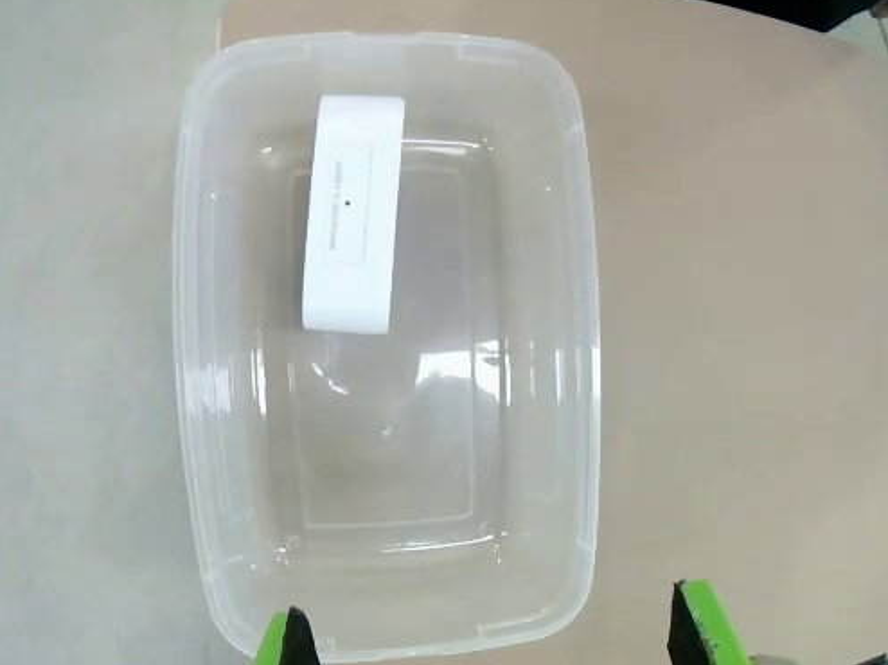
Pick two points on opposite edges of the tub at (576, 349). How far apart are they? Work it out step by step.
Physical span ≈ 21.2 cm
Edge pixels: (175, 348), (597, 348)
Span in pixels = 597 − 175 = 422 px
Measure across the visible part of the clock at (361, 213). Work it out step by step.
Physical span ≈ 4.6 cm
Edge pixels: (310, 210), (396, 216)
Span in pixels = √((396 − 310)² + (216 − 210)²) = 86 px
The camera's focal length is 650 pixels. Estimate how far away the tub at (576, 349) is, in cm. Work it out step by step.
Distance from the camera = focal length × physical span ÷ span in pixels = 650 × 21.2 ÷ 422 = 32.7 cm
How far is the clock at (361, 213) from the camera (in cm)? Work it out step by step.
Distance from the camera = focal length × physical span ÷ span in pixels = 650 × 4.6 ÷ 86 = 34.8 cm
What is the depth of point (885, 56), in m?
0.461
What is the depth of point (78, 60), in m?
0.352
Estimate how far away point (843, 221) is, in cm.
46.8
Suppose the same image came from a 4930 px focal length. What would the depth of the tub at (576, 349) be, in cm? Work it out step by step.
Distance from the camera = focal length × physical span ÷ span in pixels = 4930 × 21.2 ÷ 422 = 247.7 cm
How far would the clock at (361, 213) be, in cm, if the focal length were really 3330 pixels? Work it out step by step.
Distance from the camera = focal length × physical span ÷ span in pixels = 3330 × 4.6 ÷ 86 = 178.1 cm
